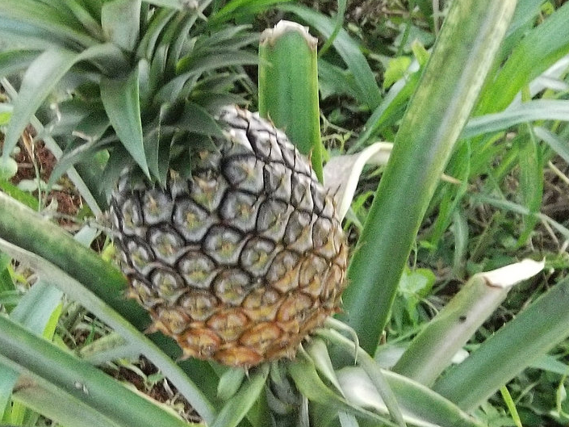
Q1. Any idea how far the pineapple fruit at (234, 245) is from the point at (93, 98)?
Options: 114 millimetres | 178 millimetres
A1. 114 millimetres

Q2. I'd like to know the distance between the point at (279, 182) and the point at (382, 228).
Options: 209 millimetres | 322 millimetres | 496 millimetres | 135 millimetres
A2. 135 millimetres

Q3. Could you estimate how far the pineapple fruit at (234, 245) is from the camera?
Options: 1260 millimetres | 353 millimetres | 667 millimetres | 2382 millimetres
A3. 667 millimetres

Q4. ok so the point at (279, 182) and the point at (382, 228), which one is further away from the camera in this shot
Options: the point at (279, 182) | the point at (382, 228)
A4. the point at (382, 228)

